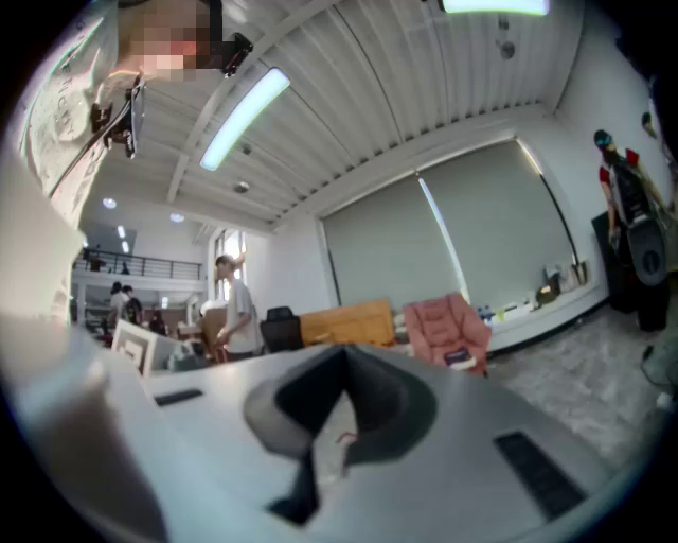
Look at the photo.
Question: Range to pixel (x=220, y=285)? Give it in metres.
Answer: 5.09

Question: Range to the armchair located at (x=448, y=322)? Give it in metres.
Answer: 1.30

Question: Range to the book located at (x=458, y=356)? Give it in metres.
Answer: 0.89

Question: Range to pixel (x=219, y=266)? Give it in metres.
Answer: 1.29

